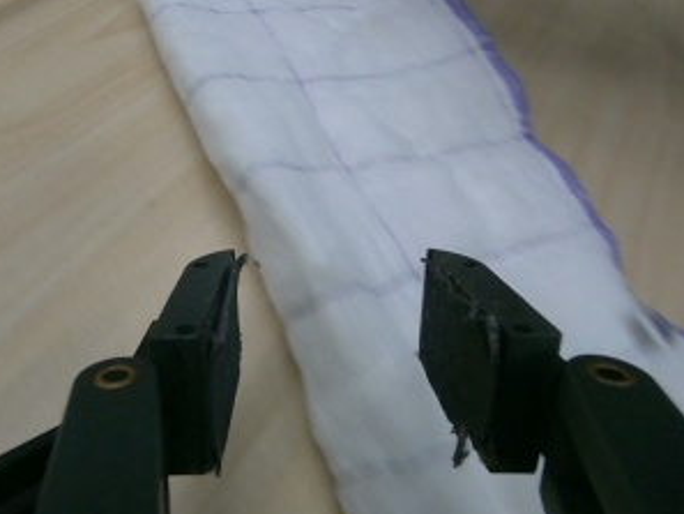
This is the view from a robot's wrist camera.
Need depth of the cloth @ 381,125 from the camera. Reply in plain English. Around 19.6 cm.
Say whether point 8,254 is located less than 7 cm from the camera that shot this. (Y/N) N.
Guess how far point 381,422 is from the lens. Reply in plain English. Its depth is about 14.0 cm.
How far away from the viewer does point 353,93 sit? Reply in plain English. Maybe 20.1 cm.
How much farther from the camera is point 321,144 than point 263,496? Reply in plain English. Point 321,144 sits 5.6 cm further back.
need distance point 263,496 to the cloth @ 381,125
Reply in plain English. My estimate is 13.6 cm.
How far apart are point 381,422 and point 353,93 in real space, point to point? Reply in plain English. ~12.7 cm
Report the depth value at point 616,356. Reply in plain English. It's about 17.6 cm away.
